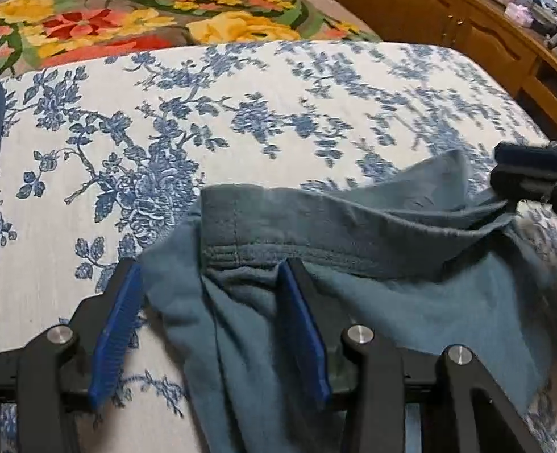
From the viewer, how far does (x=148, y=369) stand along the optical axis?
12.1 centimetres

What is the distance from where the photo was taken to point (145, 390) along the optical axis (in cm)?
11.6

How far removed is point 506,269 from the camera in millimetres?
175

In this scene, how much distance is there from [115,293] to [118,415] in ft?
0.184

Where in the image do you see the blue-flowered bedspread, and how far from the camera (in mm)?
(215,118), 204 mm

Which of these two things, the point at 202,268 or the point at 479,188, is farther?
the point at 479,188

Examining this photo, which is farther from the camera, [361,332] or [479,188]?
[479,188]

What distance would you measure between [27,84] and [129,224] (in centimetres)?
14.6

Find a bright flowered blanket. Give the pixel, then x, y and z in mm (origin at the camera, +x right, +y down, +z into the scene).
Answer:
(158, 21), at (-308, -550, 783)

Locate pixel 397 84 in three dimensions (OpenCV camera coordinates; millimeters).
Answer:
(112, -122, 284)

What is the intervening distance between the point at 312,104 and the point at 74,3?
1.015 metres

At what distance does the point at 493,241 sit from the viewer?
0.594 ft

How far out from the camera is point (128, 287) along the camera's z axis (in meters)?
0.098

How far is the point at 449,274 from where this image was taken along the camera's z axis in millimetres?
168

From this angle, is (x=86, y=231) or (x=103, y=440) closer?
(x=103, y=440)

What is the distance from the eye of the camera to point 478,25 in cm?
103.3

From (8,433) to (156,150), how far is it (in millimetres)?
161

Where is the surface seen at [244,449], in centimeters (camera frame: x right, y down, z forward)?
(-0.8, 8.1, 10.8)

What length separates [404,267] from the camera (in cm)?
15.4
